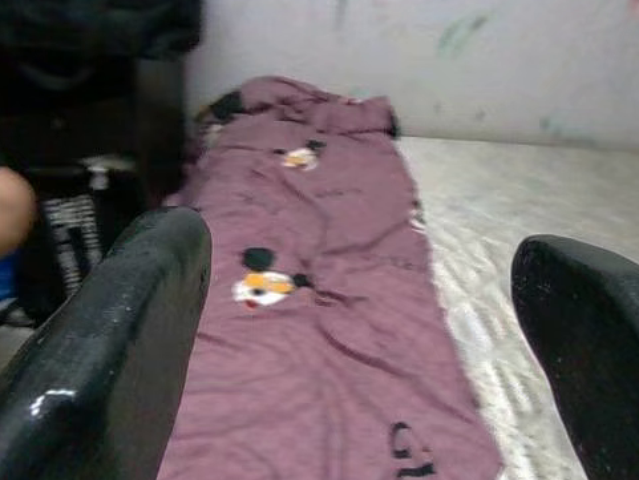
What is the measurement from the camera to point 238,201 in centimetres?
98.3

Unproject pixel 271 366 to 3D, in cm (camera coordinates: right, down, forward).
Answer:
(-5.7, 15.0, 65.4)

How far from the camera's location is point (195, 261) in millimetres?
93

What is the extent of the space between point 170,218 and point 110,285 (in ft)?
0.080

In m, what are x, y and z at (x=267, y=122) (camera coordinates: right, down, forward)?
(-0.126, -0.282, 1.294)

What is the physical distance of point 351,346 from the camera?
680 millimetres

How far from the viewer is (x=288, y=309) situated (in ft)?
2.442

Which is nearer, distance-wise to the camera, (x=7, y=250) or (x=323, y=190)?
(x=7, y=250)

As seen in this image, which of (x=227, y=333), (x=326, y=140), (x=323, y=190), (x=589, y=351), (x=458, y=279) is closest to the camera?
(x=589, y=351)

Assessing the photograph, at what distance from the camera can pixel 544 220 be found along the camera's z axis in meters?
1.075

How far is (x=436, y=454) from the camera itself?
1.779 ft

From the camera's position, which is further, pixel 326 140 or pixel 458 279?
pixel 326 140

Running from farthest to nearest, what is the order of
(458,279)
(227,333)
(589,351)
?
(458,279), (227,333), (589,351)

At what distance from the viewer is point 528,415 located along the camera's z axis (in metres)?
0.633

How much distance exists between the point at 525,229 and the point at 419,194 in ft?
0.741

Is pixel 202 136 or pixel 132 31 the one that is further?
pixel 202 136

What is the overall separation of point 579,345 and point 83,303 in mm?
69

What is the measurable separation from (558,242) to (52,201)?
4.011ft

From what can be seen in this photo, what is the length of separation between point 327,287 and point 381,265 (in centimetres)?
10.8

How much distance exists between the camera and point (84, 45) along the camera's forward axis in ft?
3.105

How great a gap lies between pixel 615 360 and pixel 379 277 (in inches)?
29.00

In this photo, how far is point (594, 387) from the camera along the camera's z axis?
0.250 ft

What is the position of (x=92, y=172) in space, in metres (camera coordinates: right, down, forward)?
(-0.478, -0.143, 1.135)
